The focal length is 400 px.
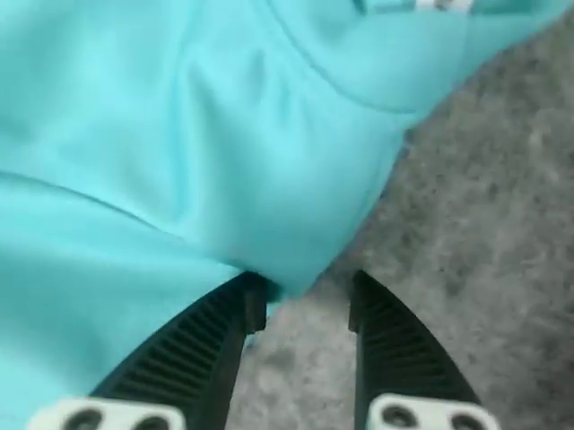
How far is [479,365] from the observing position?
5.19 inches

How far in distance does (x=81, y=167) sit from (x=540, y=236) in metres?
0.133

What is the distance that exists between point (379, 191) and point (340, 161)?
15 millimetres

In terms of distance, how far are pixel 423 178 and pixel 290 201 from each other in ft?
0.123

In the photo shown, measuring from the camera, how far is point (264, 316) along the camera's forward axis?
0.124 metres

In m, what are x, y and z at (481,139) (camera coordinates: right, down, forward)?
(0.050, -0.020, 0.108)

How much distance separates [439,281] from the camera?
122 mm

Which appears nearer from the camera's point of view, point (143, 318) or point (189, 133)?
point (189, 133)

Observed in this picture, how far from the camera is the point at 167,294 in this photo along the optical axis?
5.04 inches

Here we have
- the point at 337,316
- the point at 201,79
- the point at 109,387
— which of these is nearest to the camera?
the point at 109,387

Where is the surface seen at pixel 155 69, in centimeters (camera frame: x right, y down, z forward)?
(-3.6, -3.8, 10.6)

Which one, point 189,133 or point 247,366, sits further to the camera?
point 247,366

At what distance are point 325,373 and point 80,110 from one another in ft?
0.352

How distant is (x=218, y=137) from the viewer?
0.109 metres

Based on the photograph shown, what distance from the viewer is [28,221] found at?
120mm

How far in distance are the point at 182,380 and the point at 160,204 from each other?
54mm

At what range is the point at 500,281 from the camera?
0.400 ft

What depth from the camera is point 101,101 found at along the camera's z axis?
11.0 cm

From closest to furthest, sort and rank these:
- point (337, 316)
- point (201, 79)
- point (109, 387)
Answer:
point (109, 387) → point (201, 79) → point (337, 316)

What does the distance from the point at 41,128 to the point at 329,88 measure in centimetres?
7.9

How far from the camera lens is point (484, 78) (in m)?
0.103

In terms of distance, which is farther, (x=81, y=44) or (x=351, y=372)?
(x=351, y=372)

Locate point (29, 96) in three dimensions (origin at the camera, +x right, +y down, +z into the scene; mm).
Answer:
(-71, -32, 108)
